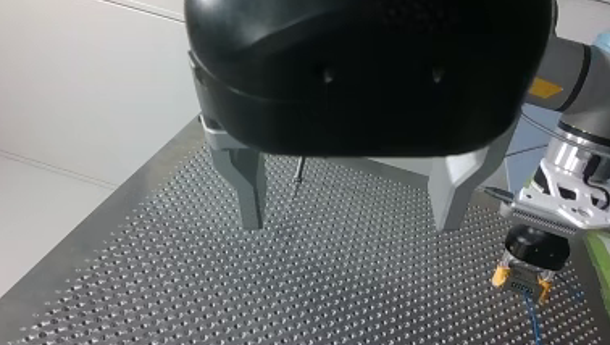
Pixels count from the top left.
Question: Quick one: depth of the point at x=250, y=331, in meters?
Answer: 0.592 m

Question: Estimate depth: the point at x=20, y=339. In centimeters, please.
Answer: 52.2 cm

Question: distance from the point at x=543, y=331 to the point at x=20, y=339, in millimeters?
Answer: 672 mm

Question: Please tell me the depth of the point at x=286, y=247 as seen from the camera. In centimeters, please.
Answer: 73.9 cm

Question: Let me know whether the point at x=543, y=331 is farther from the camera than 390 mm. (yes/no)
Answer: yes

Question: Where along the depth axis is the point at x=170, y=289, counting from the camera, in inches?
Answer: 24.5 in

